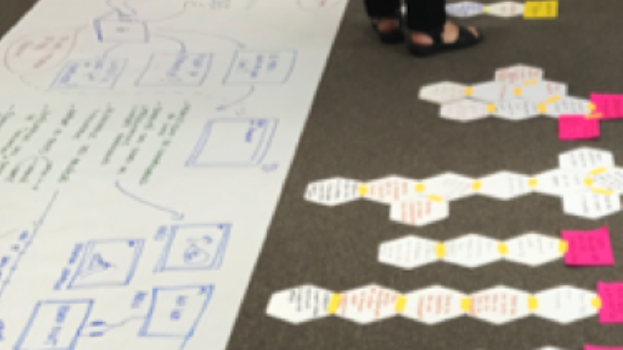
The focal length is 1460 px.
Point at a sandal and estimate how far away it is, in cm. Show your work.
Position in the image: (446, 45)
Edges: (410, 50), (481, 35)
Span in the image = √((481 − 410)² + (50 − 35)²) = 73 px
Physical span ≈ 19.5 cm
Depth = focal length × physical span ÷ span in the image = 1460 × 19.5 ÷ 73 = 390.0 cm
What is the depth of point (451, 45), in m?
3.901
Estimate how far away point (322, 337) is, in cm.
299.2
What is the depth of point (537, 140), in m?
3.518
